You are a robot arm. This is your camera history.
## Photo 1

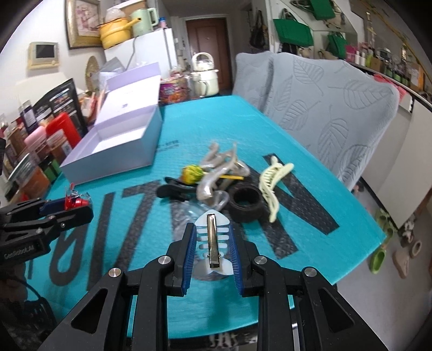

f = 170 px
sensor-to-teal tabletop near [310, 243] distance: 14.8cm
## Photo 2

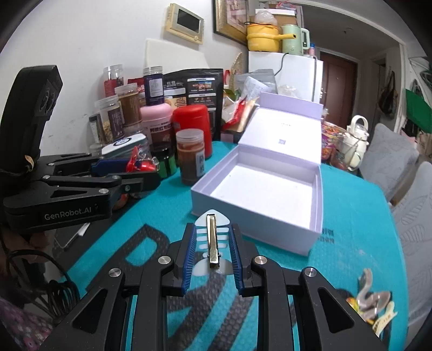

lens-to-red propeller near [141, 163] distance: 15.4cm
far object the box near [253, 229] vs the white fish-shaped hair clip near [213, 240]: the box
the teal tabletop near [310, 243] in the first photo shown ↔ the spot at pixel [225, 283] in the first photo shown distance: 9.9cm
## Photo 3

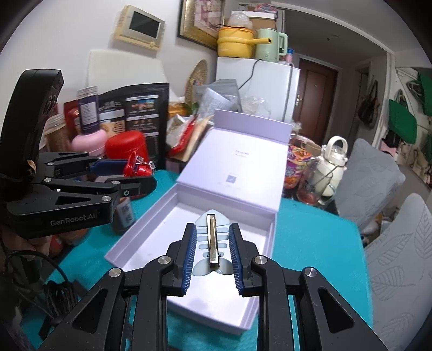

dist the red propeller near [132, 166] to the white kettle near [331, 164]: 49.8cm
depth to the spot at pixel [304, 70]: 252.7cm
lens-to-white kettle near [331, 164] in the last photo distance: 39.9cm
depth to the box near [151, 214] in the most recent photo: 29.2cm
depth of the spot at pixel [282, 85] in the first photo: 43.7cm
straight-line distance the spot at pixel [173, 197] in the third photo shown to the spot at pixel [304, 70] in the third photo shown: 386.6cm
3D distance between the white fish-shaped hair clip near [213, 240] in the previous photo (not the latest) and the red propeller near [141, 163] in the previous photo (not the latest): 10.1cm
